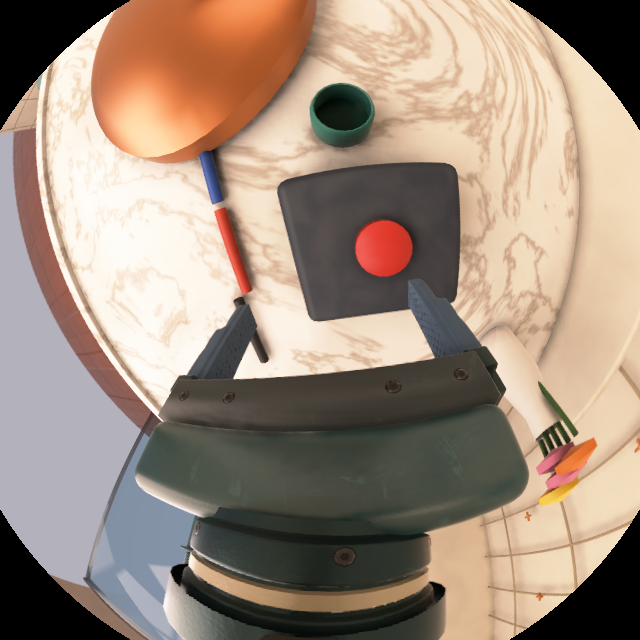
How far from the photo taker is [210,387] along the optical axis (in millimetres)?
70

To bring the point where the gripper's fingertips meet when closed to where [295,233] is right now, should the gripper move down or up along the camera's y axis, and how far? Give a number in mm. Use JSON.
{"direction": "up", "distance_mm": 70}

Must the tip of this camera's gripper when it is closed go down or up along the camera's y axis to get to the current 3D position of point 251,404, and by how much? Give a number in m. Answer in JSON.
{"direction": "down", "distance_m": 0.036}

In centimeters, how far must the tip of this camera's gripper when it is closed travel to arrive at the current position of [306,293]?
8.6

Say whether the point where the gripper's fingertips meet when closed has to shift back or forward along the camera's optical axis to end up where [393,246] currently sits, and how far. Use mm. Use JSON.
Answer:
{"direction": "forward", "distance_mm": 31}

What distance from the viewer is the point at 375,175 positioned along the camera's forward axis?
0.164 m

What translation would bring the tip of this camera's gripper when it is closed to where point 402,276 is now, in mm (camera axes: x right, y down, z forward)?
(79, -33, 63)

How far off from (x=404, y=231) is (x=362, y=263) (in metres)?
0.049

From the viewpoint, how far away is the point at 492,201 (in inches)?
8.92

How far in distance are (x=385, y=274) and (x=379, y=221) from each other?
51mm

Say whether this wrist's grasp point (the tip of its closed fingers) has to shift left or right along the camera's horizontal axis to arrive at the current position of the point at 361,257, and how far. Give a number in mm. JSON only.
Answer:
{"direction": "right", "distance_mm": 32}

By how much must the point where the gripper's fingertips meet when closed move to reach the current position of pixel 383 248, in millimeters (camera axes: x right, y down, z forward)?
(50, -52, 32)

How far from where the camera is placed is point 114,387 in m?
2.269

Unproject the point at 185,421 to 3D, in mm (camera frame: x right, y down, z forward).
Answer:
(-44, 33, 59)

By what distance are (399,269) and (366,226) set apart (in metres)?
0.051

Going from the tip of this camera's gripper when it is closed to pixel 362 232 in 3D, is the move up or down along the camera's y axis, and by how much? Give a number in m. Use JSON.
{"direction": "up", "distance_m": 0.066}

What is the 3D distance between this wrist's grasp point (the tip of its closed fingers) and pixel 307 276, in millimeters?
80

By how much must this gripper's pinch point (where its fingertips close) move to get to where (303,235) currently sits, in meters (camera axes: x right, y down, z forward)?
(-0.021, -0.068, 0.047)

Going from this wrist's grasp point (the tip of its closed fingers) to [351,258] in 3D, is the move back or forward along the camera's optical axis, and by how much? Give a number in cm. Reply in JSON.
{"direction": "forward", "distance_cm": 5.7}

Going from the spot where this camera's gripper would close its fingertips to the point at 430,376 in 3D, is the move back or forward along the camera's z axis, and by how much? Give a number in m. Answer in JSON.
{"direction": "back", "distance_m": 0.096}
